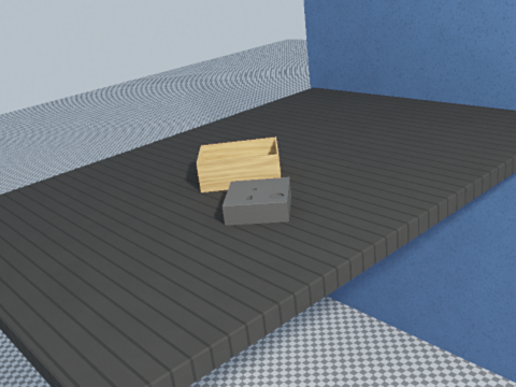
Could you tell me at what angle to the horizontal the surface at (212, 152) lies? 90 deg
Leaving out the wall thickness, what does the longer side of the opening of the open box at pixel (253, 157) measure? 0.130 m
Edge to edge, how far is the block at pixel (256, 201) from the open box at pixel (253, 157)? 0.042 m
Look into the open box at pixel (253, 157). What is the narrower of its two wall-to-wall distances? 0.090 m
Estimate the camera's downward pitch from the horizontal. 23 deg
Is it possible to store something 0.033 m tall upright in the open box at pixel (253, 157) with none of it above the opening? Yes
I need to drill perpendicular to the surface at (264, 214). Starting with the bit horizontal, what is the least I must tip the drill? 0 deg
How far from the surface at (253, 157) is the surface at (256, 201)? 0.134 m
